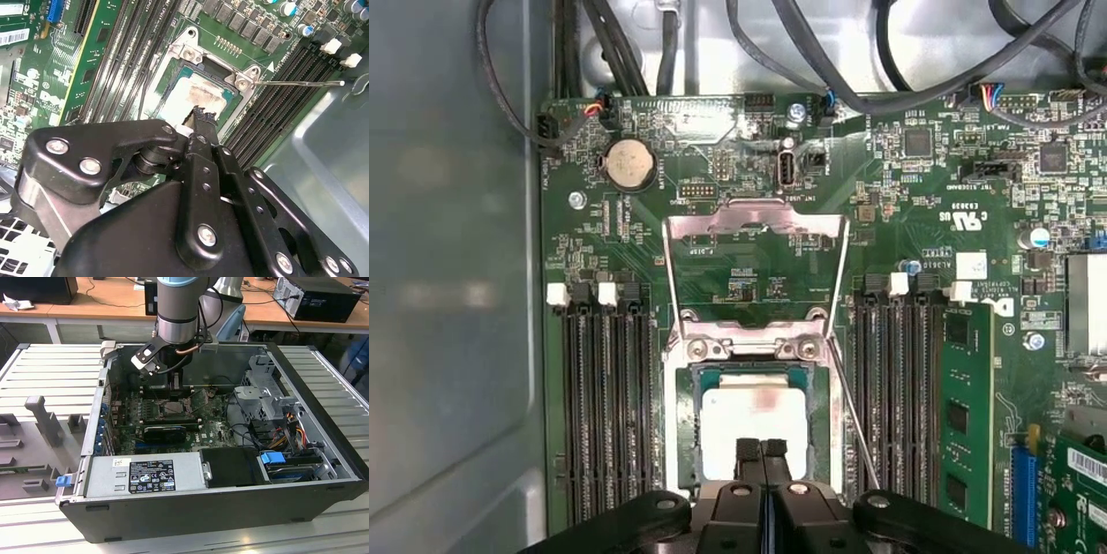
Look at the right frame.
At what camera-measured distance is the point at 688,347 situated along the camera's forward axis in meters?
0.191

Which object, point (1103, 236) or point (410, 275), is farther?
point (1103, 236)

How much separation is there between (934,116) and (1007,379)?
0.117 m

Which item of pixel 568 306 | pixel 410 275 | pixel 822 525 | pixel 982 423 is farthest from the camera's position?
pixel 568 306

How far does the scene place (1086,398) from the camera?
194mm

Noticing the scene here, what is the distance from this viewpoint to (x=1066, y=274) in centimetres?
19.4

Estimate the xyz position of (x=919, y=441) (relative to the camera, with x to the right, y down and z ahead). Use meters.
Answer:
(0.078, 0.067, 0.193)

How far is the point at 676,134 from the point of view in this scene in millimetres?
196

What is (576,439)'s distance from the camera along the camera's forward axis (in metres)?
0.196

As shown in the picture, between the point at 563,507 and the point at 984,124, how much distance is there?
245 mm

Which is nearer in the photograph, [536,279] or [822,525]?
[822,525]

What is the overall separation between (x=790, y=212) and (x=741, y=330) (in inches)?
2.05

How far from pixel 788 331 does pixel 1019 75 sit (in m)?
0.157

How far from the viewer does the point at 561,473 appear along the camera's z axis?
0.196 m

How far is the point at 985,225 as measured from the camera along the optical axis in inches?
7.66

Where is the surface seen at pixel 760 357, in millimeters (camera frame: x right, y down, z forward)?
(11, 31, 192)

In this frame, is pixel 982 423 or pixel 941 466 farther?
pixel 941 466

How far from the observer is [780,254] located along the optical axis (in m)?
0.196

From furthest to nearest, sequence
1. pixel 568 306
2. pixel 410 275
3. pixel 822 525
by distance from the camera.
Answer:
pixel 568 306
pixel 410 275
pixel 822 525

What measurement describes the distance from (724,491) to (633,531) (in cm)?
2.6

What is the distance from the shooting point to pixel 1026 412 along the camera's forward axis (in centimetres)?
19.5

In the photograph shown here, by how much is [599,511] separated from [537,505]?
1.04 inches

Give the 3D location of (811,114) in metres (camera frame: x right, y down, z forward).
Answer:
(0.032, -0.072, 0.195)
